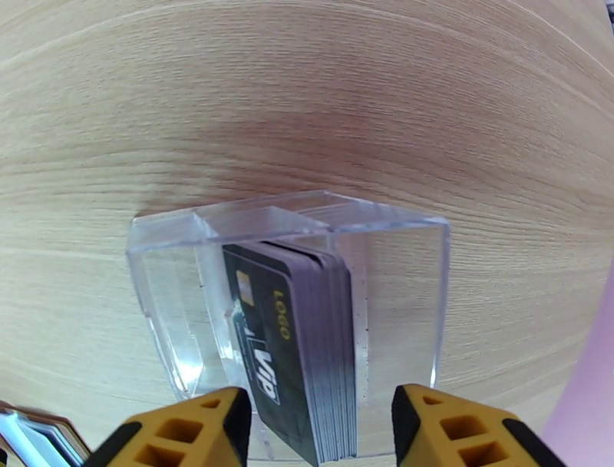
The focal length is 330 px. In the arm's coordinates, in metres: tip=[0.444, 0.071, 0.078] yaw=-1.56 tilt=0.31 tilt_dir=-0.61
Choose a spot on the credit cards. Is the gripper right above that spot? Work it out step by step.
Credit cards: pixel (307, 338)
Going straight down, the gripper lands at: (323, 397)
Error right in the picture ≈ -0.005 m
Error up in the picture ≈ 0.021 m
Picture right, in the arm's axes = (cos(yaw), sin(yaw)) = (cos(-1.56), sin(-1.56)) = (0.011, -1.000)
Picture up, in the arm's axes = (-sin(yaw), cos(yaw)) = (1.000, 0.011)
Move = error right × picture right + error up × picture up = -0.005 × (0.011, -1.000) + 0.021 × (1.000, 0.011) = (0.021, 0.005) m
Target = tip + move = (0.444, 0.071) + (0.021, 0.005) = (0.465, 0.076) m
Length of the move = √(0.021² + 0.005²) = 0.022 m
Lined up (within 0.02 m)? 0.022 ≥ 0.02, so no
